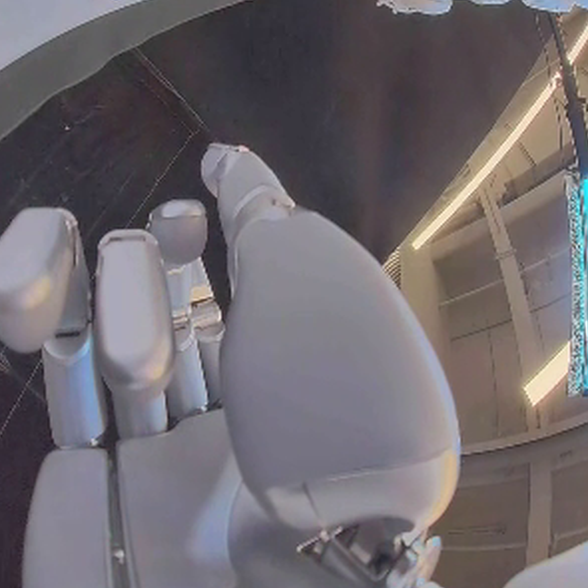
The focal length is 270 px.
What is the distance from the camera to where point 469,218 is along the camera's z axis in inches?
104.13

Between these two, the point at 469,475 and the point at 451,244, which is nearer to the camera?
the point at 469,475

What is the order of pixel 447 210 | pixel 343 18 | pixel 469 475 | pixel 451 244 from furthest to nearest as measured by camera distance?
1. pixel 451 244
2. pixel 447 210
3. pixel 469 475
4. pixel 343 18

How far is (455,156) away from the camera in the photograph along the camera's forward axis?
1080 millimetres

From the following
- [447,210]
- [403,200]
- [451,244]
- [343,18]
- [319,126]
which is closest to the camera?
[343,18]

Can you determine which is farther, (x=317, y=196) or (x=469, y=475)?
(x=469, y=475)

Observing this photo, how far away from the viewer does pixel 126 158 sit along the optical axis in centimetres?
64.1

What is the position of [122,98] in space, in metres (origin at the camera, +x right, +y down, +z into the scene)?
(-0.517, -0.470, 0.614)

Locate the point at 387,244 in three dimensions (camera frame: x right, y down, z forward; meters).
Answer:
(0.486, -0.195, 1.343)

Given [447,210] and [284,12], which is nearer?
[284,12]

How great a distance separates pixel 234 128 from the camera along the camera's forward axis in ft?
3.013

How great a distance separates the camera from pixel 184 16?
12.48 inches

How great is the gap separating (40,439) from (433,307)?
3041 mm

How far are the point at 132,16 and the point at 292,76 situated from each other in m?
0.751

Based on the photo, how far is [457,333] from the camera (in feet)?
8.863

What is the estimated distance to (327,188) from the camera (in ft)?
3.686

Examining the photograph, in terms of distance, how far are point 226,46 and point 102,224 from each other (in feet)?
2.063

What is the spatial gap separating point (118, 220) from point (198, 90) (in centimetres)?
49.0

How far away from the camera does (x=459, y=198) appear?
211.9 cm

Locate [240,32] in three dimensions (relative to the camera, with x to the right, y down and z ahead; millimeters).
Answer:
(-163, -701, 712)

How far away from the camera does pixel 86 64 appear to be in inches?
7.51

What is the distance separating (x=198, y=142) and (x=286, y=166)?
37.0cm

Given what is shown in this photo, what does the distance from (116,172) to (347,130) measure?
84.7 centimetres
